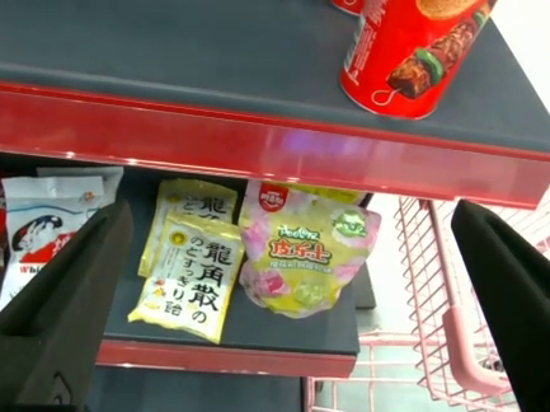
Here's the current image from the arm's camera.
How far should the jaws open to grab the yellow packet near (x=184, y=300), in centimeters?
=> Best guess: 12.0 centimeters.
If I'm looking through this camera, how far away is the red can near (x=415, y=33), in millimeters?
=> About 219 millimeters from the camera.
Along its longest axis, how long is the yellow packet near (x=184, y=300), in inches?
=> My estimate is 7.1 inches.
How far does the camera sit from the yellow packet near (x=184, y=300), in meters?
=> 0.593 meters from the camera.
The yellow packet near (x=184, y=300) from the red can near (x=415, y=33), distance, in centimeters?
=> They're about 46.6 centimeters apart.
